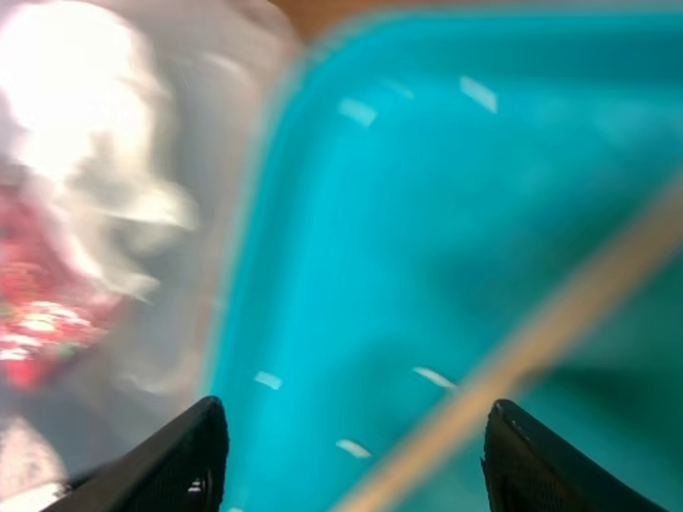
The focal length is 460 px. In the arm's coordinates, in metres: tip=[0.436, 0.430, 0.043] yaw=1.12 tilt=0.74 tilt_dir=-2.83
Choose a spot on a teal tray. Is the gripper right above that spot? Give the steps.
Teal tray: pixel (487, 130)
Where the gripper would land: (438, 387)
Error right in the picture ≈ 0.015 m
Error up in the picture ≈ 0.072 m
Picture right, in the arm's axes = (cos(yaw), sin(yaw)) = (cos(1.12), sin(1.12)) = (0.436, 0.900)
Picture up, in the arm's axes = (-sin(yaw), cos(yaw)) = (-0.900, 0.436)
Move = error right × picture right + error up × picture up = 0.015 × (0.436, 0.900) + 0.072 × (-0.900, 0.436) = (-0.058, 0.045) m
New position = tip + move = (0.436, 0.430) + (-0.058, 0.045) = (0.378, 0.475) m
Length of the move = √((-0.058)² + 0.045²) = 0.073 m
Lined up (within 0.02 m)? 0.073 ≥ 0.02, so no
